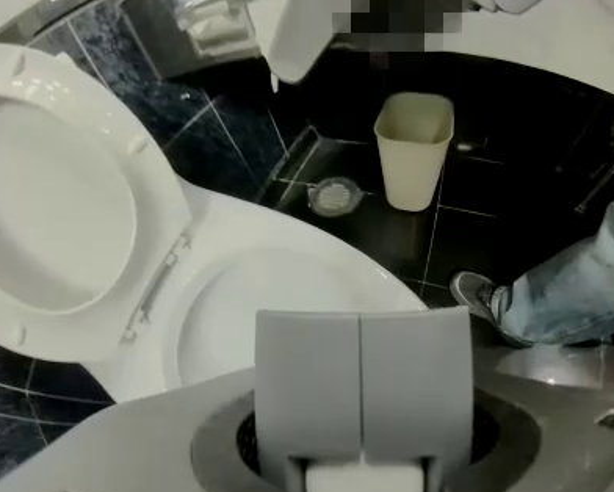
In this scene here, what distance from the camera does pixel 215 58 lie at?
0.40 metres

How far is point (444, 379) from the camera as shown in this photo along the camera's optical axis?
5.8cm

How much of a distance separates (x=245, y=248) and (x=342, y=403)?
349 millimetres

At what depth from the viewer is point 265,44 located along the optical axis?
310mm

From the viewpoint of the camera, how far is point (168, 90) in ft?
1.78

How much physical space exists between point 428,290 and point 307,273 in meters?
0.40

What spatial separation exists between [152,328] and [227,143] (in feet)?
2.07

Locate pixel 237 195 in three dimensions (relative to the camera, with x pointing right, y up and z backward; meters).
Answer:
(-0.265, 0.188, -0.896)

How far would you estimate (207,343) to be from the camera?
436mm

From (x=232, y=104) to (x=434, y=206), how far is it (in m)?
0.78

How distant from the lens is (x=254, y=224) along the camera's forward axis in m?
0.40

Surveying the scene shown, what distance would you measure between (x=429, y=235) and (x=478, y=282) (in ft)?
0.71

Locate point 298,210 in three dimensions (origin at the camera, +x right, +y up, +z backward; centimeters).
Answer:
(-3.5, 13.5, -91.4)

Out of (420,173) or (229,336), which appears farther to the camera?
(420,173)

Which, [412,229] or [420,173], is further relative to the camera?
[412,229]

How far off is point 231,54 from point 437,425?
1.853 ft

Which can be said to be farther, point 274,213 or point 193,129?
point 193,129

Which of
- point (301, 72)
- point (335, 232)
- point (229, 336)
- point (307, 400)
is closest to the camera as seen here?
point (307, 400)

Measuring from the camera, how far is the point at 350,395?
6.5 cm

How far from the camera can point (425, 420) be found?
5.7cm

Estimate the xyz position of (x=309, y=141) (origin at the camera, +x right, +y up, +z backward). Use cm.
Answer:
(-0.2, 50.6, -110.7)

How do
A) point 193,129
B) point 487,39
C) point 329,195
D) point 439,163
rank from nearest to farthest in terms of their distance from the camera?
point 487,39 < point 439,163 < point 193,129 < point 329,195

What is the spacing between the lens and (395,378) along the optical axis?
6.2cm
